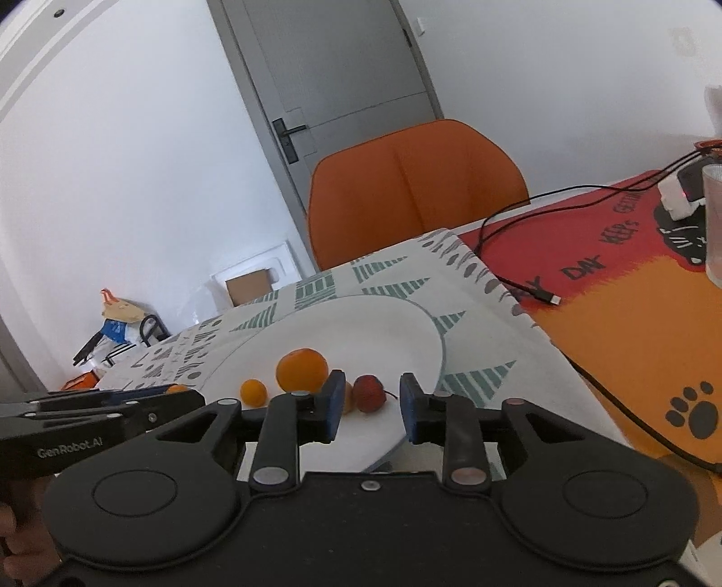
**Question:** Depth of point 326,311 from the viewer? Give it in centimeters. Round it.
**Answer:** 31 centimeters

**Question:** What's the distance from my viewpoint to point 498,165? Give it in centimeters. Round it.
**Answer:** 65 centimeters

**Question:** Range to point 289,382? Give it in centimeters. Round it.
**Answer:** 24 centimeters

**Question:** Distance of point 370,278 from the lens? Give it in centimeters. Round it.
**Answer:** 41 centimeters

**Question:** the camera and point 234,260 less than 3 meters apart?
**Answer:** Yes

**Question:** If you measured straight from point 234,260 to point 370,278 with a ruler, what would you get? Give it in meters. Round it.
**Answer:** 1.47 meters

